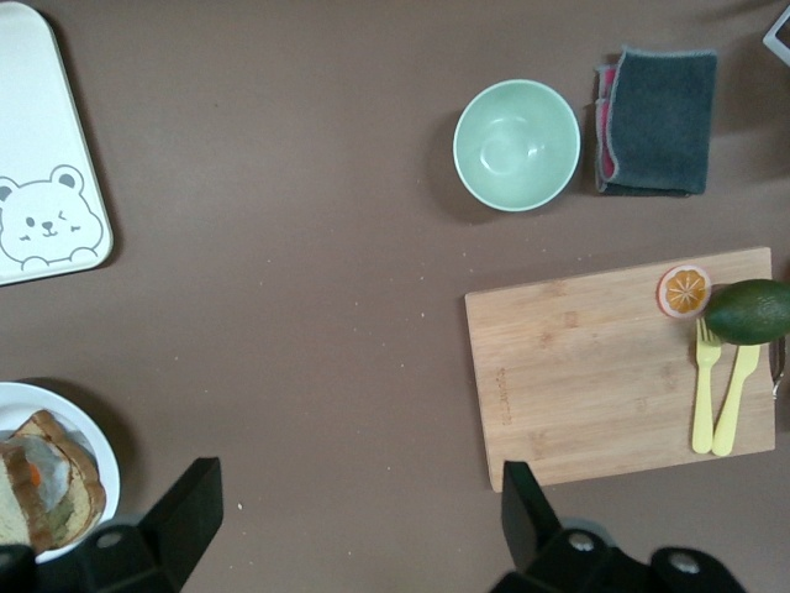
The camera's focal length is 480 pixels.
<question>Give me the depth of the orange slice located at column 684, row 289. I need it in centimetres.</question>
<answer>approx. 50.6 cm</answer>
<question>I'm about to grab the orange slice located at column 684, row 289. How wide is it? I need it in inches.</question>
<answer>approx. 2.3 in</answer>
